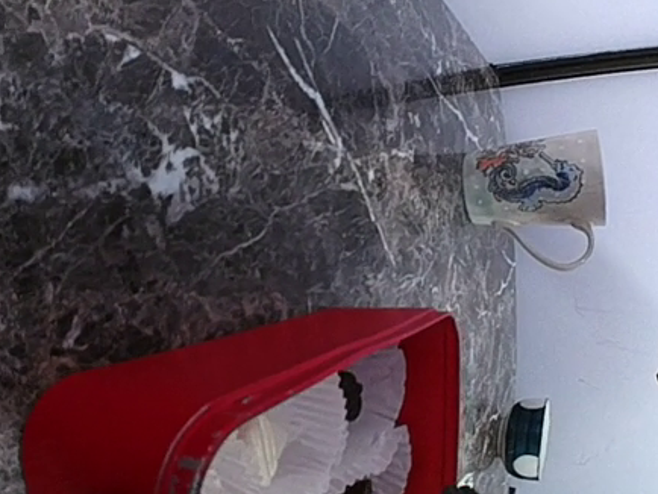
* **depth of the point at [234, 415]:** 102 millimeters
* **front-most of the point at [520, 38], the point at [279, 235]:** the point at [279, 235]
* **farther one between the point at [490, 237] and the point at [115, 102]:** the point at [490, 237]
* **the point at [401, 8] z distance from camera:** 384 millimeters
